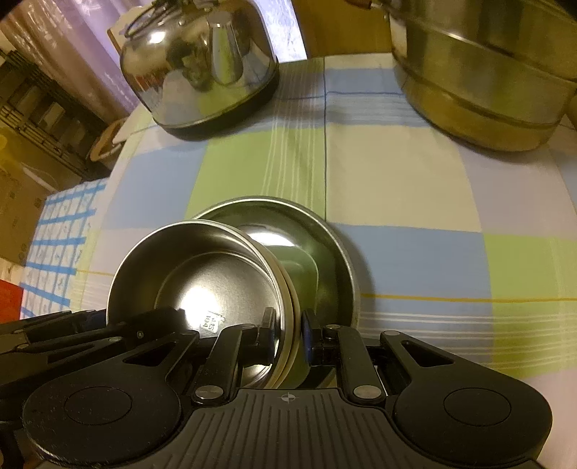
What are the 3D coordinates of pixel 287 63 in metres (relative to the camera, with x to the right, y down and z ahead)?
(0.002, -0.342, 0.411)

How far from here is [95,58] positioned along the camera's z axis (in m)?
1.00

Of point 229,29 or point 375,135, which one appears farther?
point 375,135

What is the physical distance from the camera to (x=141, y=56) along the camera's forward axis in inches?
9.76

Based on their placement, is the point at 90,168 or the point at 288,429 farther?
the point at 90,168

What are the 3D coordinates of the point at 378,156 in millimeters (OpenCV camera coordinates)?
(106, -109, 287)

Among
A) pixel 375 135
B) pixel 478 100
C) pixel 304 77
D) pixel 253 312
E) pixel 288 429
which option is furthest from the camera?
pixel 304 77

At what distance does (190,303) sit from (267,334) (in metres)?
0.08

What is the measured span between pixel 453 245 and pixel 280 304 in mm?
199

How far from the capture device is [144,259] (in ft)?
0.49

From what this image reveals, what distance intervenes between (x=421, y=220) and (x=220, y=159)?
0.866 ft

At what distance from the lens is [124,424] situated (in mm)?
40

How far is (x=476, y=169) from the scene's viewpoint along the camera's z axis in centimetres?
24.7

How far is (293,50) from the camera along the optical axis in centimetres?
39.8

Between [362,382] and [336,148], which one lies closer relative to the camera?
[362,382]

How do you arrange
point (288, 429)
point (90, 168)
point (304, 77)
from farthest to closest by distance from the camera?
point (90, 168) > point (304, 77) > point (288, 429)

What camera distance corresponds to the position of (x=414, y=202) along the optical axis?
0.835 ft

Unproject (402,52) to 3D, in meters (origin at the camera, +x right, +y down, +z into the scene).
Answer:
(0.133, -0.227, 0.227)

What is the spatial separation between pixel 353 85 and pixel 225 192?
0.25 metres

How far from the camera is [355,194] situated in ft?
0.90

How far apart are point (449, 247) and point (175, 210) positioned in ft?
1.07

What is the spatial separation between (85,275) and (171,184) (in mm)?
203

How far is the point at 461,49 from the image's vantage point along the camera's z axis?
0.15 meters
